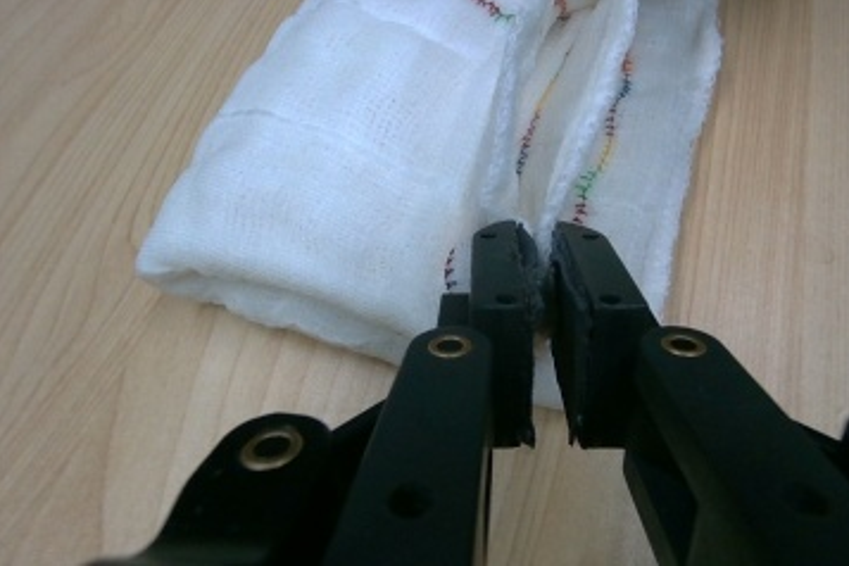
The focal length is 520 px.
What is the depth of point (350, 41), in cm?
15.0
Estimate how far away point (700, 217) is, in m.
0.148
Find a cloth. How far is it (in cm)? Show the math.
Pixel: (431, 115)
Endpoints: (181, 178), (688, 178)
Size in pixels = 688 - 181 = 507 px
Physical size: about 14.2 cm
Distance from the camera = focal length * physical size / size in pixels = 520 * 14.2 / 507 = 14.6 cm
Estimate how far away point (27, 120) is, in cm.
19.5
